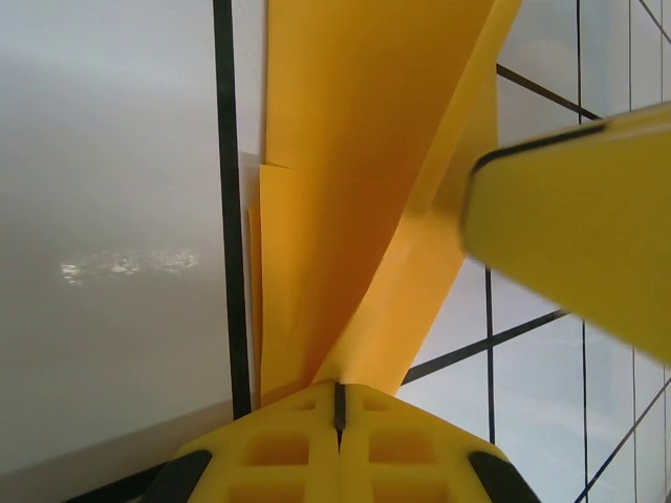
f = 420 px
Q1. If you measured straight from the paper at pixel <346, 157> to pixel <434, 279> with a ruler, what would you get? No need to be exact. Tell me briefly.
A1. Around 2 in, point to point.

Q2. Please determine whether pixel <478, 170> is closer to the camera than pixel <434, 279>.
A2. Yes.

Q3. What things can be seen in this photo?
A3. Orange paper-like sheets, a yellow gripper, a blurry yellow object at the right, and a white surface with dark lines.

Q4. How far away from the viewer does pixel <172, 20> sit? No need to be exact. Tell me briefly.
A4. The camera is 3 in from pixel <172, 20>.

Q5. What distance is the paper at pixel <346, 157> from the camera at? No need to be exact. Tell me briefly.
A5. The camera is 4 in from the paper at pixel <346, 157>.

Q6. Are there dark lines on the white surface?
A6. Yes, there are.

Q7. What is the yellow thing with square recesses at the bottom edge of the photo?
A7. Part of the gripper

